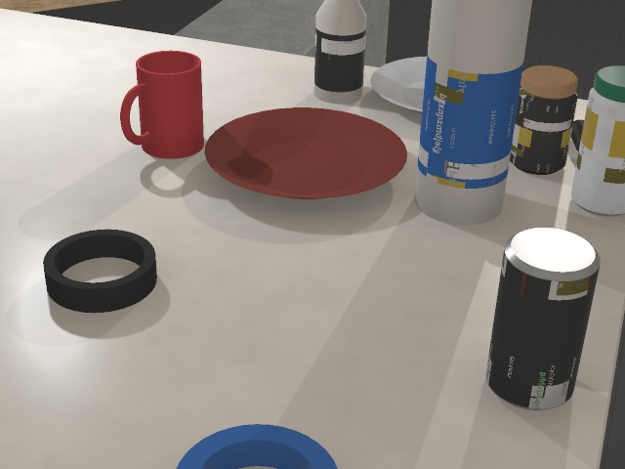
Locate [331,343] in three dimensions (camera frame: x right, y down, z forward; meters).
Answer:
(0.015, 0.087, 0.798)

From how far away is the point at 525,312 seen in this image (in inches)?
27.22

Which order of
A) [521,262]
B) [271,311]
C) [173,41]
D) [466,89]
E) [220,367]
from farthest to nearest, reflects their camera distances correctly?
1. [173,41]
2. [466,89]
3. [271,311]
4. [220,367]
5. [521,262]

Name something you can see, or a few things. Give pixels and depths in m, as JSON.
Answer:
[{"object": "plate", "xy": [306, 152], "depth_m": 1.076}, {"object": "can", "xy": [541, 317], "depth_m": 0.688}]

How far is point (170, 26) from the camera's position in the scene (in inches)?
140.07

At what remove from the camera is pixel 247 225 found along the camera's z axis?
3.121 ft

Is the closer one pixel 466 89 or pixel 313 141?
pixel 466 89

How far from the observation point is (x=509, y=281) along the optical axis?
2.279ft

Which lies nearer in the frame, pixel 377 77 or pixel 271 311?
pixel 271 311

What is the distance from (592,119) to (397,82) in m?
0.343

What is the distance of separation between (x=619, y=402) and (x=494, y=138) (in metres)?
1.118

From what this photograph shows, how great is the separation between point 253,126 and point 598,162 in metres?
0.371

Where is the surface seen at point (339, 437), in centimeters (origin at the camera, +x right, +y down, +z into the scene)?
(1.9, 14.3, 70.6)

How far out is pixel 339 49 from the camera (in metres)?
1.163

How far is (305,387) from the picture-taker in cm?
75.1

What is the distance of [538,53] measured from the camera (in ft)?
11.231

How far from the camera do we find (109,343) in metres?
0.791

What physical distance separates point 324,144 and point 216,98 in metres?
0.181
